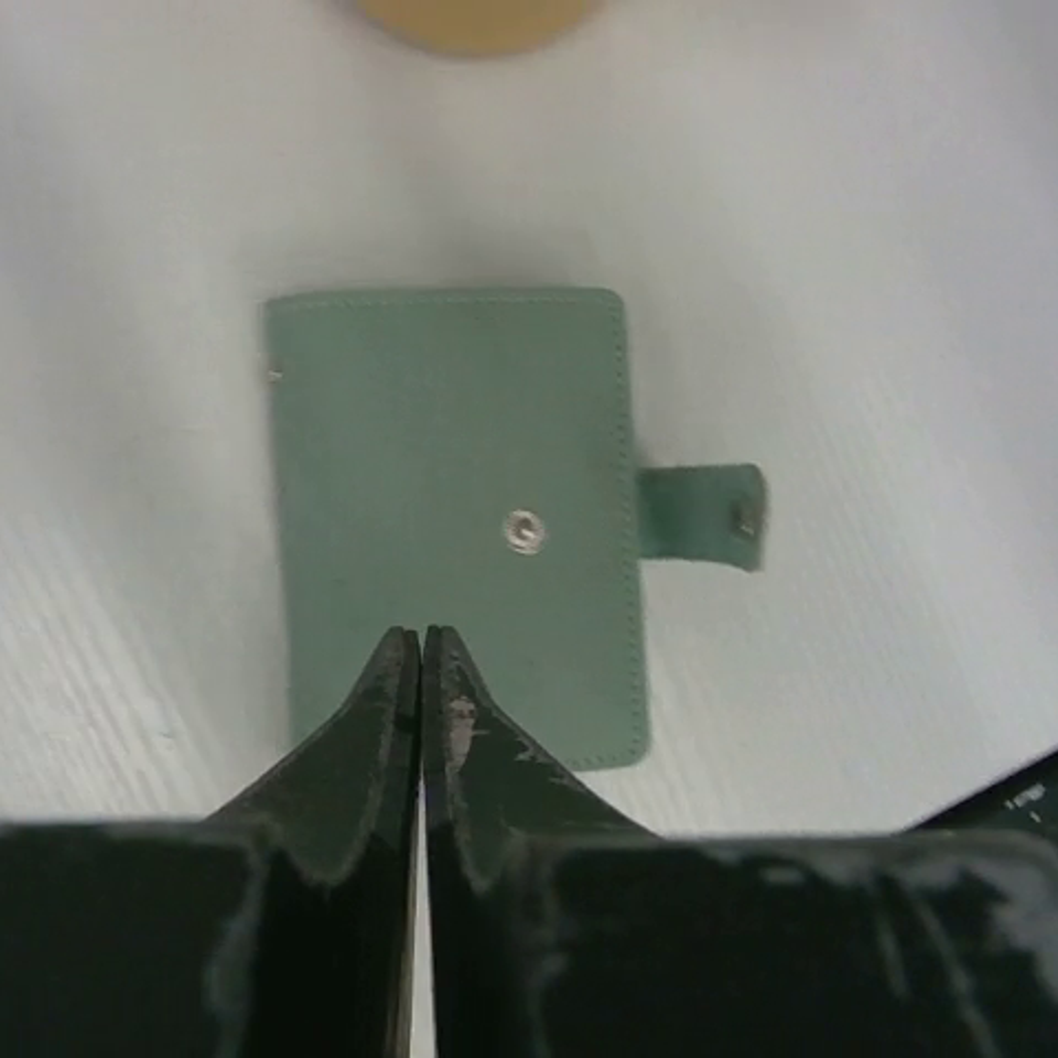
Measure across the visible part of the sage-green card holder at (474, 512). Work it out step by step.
Real size ≈ 10.1 cm
Edges: (280, 533), (763, 524)
Size in pixels = √((763 − 280)² + (533 − 524)²) = 483 px
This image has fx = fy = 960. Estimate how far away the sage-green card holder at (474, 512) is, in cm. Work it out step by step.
Depth = focal length × real size / size in pixels = 960 × 10.1 / 483 = 20.1 cm
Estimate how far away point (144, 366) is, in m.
0.21
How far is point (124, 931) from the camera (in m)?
0.03
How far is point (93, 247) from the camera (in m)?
0.21
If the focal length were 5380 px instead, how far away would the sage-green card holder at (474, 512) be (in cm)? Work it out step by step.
Depth = focal length × real size / size in pixels = 5380 × 10.1 / 483 = 112.5 cm
